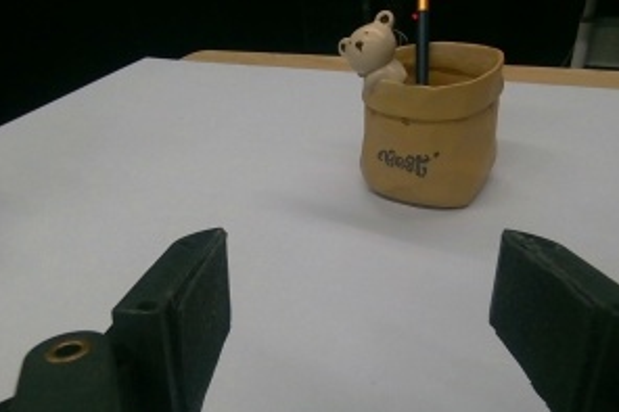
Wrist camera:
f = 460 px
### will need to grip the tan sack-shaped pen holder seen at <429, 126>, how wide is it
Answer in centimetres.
7.4 centimetres

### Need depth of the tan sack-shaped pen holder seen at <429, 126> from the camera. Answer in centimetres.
24.1 centimetres

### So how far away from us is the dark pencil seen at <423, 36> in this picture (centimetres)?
26.2 centimetres

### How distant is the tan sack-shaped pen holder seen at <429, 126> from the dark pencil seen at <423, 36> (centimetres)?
6.1 centimetres

